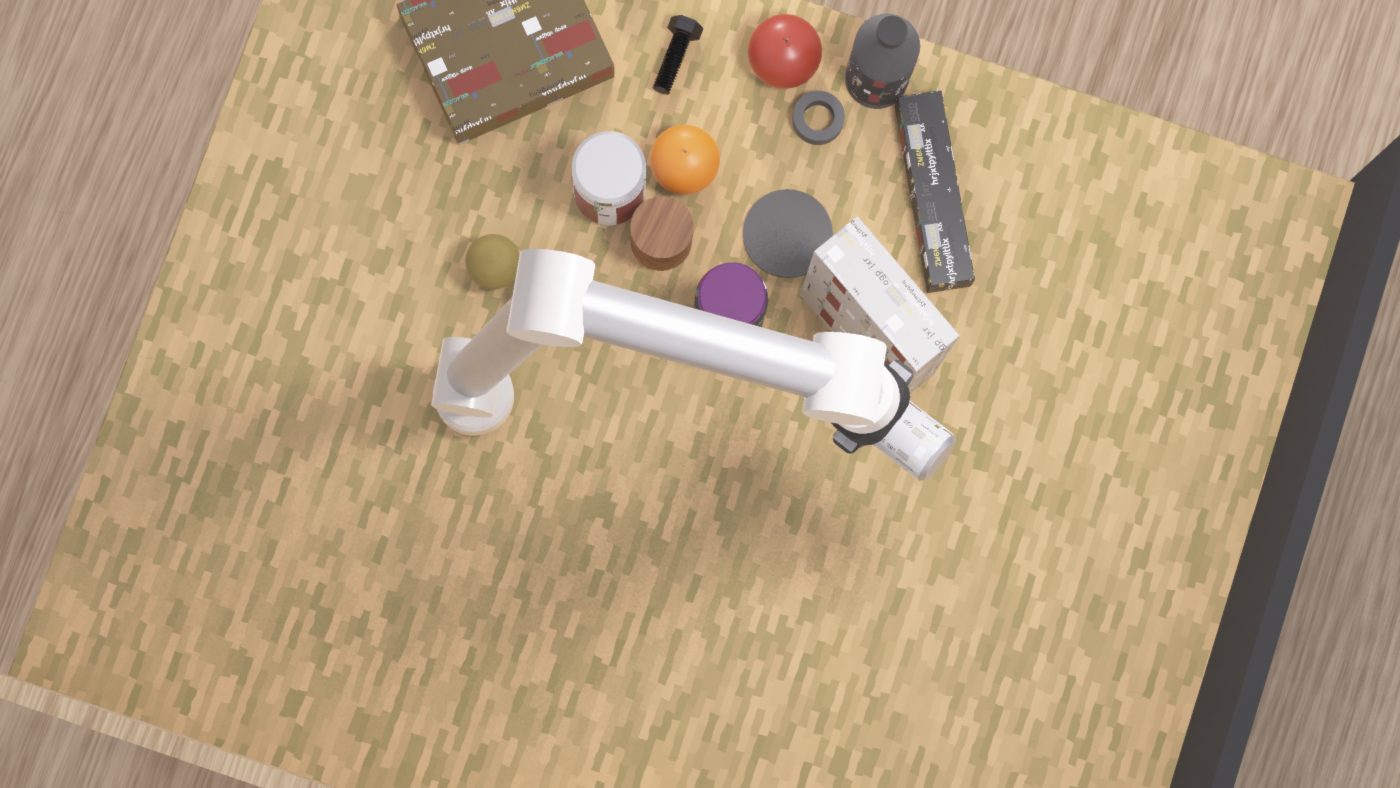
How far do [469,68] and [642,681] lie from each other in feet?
2.129

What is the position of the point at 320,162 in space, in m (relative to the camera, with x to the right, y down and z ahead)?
(-0.392, -0.239, 2.930)

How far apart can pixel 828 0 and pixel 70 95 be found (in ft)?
3.216

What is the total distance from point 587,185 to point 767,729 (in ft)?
1.884

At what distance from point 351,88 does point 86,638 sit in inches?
24.59

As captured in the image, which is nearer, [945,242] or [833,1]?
[945,242]

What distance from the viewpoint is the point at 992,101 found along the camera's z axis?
2.960m

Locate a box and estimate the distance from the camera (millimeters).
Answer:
[934,191], 2903 millimeters

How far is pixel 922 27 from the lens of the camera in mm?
3669

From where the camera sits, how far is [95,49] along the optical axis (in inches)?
143.10

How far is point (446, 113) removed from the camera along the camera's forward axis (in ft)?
9.493

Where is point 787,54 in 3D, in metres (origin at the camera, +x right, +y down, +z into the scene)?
(0.089, -0.346, 2.890)

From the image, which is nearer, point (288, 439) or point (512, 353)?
point (512, 353)

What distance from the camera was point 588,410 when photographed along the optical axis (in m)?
2.897

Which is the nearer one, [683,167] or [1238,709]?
[1238,709]

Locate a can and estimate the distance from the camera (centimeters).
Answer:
[608,177], 282.3 centimeters

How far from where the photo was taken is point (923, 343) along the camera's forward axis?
2695 millimetres

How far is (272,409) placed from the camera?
288.8 cm

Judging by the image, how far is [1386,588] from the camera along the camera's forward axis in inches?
140.55
